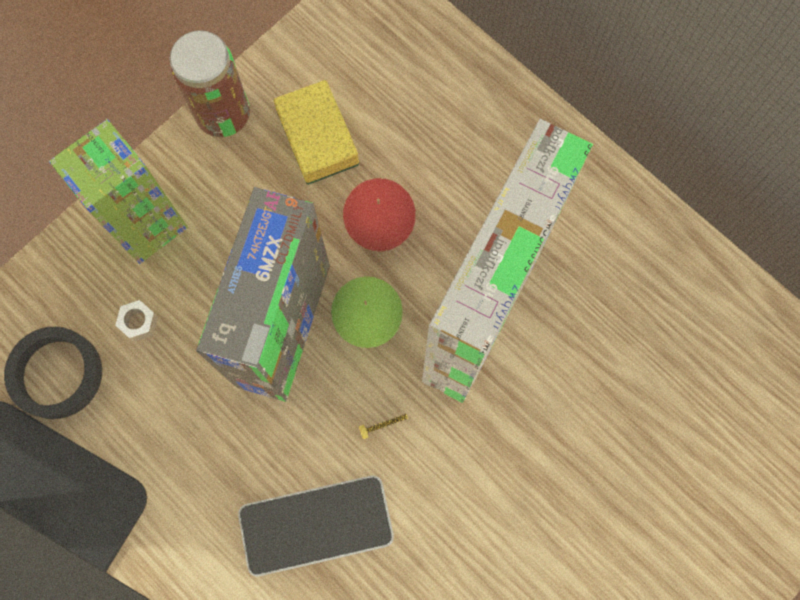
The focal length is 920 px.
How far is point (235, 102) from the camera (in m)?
1.05
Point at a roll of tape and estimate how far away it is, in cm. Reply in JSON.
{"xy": [27, 352], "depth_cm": 103.0}
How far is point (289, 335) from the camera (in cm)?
93.6
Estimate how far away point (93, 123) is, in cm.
189.5
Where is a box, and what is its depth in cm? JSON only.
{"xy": [501, 259], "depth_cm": 77.2}
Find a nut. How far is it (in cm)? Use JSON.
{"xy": [128, 313], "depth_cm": 104.3}
